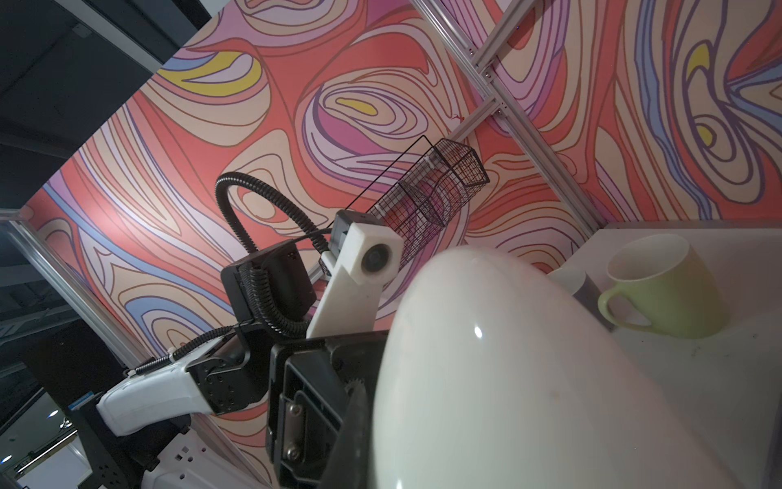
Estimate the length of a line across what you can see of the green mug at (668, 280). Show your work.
Physical span ≈ 12.0 cm
Edges: (659, 333), (676, 234)
Span in the image = √((676 - 659)² + (333 - 234)²) = 100 px
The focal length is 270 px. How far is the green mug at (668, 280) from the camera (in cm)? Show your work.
Distance = focal length × physical span / span in the image = 270 × 12.0 / 100 = 32.4 cm
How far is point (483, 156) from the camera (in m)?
0.678
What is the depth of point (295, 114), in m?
0.653
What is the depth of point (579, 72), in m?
0.489
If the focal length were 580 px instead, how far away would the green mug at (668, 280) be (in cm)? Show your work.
Distance = focal length × physical span / span in the image = 580 × 12.0 / 100 = 69.6 cm
